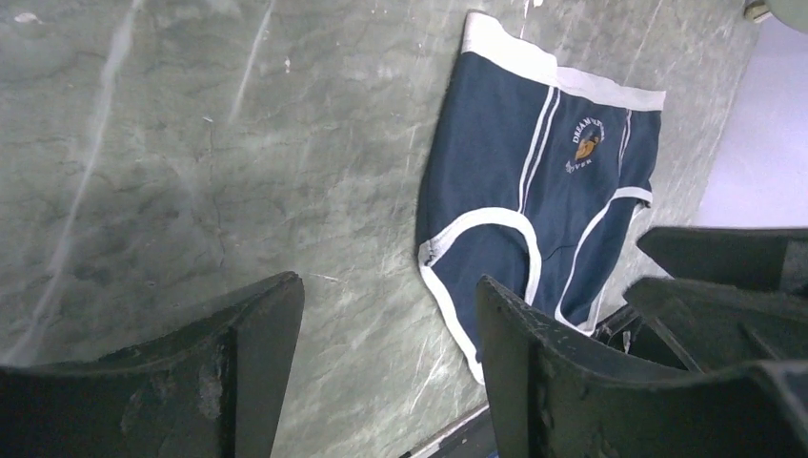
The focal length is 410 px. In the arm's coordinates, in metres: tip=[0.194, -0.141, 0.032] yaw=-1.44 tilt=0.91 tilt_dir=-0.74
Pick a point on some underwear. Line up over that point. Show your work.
Underwear: pixel (536, 186)
Spot straight below the gripper: (345, 259)
Error right in the picture ~ 0.129 m
Error up in the picture ~ 0.010 m
Picture right, in the arm's axes = (cos(yaw), sin(yaw)) = (cos(-1.44), sin(-1.44)) = (0.130, -0.991)
Picture up, in the arm's axes = (-sin(yaw), cos(yaw)) = (0.991, 0.130)
Move = error right * picture right + error up * picture up = 0.129 * (0.130, -0.991) + 0.010 * (0.991, 0.130) = (0.027, -0.127) m
New position = tip + move = (0.194, -0.141) + (0.027, -0.127) = (0.221, -0.268) m
Length of the move = sqrt(0.027**2 + (-0.127)**2) = 0.130 m
Already lined up (within 0.02 m)? 0.130 >= 0.02, so no
